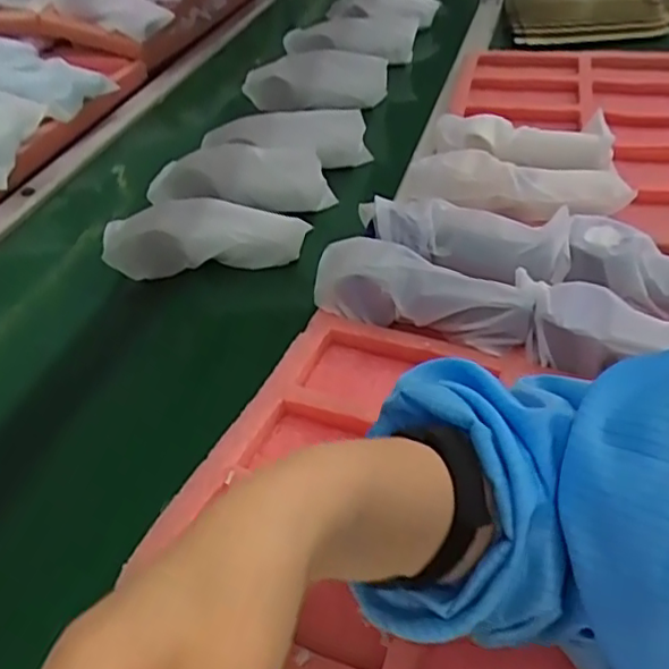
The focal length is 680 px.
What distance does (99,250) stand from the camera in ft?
2.14

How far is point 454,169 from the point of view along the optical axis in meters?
0.64

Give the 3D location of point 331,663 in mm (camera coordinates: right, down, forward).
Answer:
(-1, 171, 354)

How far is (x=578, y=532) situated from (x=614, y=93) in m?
0.75

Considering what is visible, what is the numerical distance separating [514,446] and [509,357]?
0.660 ft

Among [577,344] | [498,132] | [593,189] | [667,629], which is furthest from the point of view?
[498,132]

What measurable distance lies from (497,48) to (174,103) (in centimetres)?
46.9

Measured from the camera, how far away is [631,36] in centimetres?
100.9

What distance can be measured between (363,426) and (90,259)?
335 mm

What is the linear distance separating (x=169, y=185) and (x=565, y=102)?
19.28 inches

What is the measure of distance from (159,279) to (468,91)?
0.48 m

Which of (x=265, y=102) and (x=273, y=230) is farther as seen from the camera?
(x=265, y=102)

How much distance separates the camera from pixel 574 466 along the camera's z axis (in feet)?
0.98

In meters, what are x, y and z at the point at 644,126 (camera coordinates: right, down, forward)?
(0.362, -0.243, 0.796)

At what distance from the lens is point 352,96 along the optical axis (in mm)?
880

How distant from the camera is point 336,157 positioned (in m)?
0.79

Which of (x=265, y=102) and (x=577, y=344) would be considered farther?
(x=265, y=102)

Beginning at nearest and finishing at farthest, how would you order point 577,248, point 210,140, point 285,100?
point 577,248
point 210,140
point 285,100

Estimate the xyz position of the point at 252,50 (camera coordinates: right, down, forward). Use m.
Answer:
(-0.154, -0.533, 1.281)

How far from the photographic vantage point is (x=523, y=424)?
1.051 ft

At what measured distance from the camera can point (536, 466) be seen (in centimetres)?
31.1

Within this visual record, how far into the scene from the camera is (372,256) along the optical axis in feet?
1.77

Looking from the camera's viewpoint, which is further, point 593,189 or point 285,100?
point 285,100
